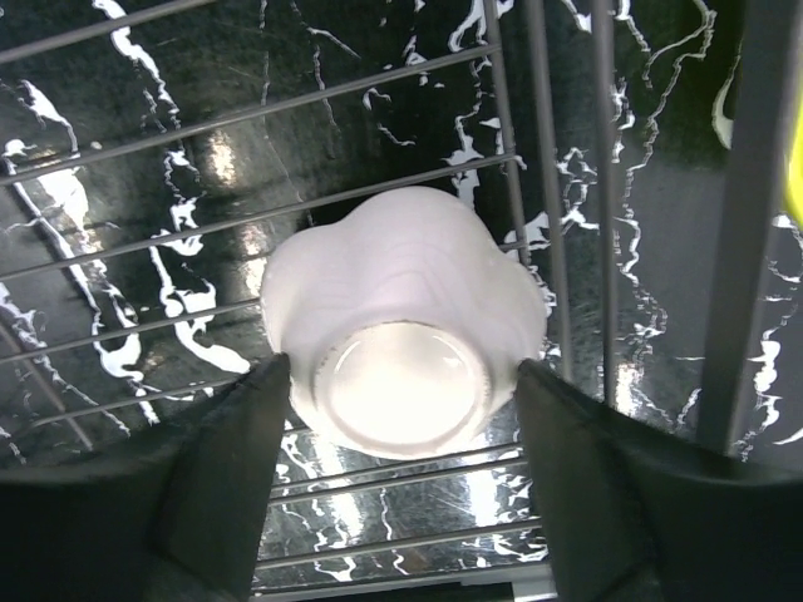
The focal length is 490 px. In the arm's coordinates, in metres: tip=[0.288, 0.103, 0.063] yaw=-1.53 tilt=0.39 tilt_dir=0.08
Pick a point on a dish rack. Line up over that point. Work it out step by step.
Dish rack: at (754, 187)
Where the gripper would land: (400, 370)
Gap right in the image ≈ 0.129 m
Gap up in the image ≈ 0.041 m
Image right, in the arm's axes = (cos(yaw), sin(yaw)) = (cos(-1.53), sin(-1.53)) = (0.041, -0.999)
Image up, in the arm's axes = (-sin(yaw), cos(yaw)) = (0.999, 0.041)
Move = gap right * image right + gap up * image up = 0.129 * (0.041, -0.999) + 0.041 * (0.999, 0.041) = (0.046, -0.127) m
Target = tip + move = (0.288, 0.103) + (0.046, -0.127) = (0.334, -0.024) m
Distance to move = sqrt(0.046^2 + (-0.127)^2) = 0.135 m
Lined up already (within 0.02 m)? 0.135 >= 0.02, so no
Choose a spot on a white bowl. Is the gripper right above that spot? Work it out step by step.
White bowl: at (405, 322)
Where the gripper would land: (400, 370)
Gap right in the image ≈ 0.002 m
Gap up in the image ≈ 0.024 m
Image right, in the arm's axes = (cos(yaw), sin(yaw)) = (cos(-1.53), sin(-1.53)) = (0.041, -0.999)
Image up, in the arm's axes = (-sin(yaw), cos(yaw)) = (0.999, 0.041)
Move = gap right * image right + gap up * image up = 0.002 * (0.041, -0.999) + 0.024 * (0.999, 0.041) = (0.024, -0.001) m
Target = tip + move = (0.288, 0.103) + (0.024, -0.001) = (0.312, 0.102) m
Distance to move = sqrt(0.024^2 + (-0.001)^2) = 0.024 m
Lined up (within 0.02 m)? 0.024 >= 0.02, so no
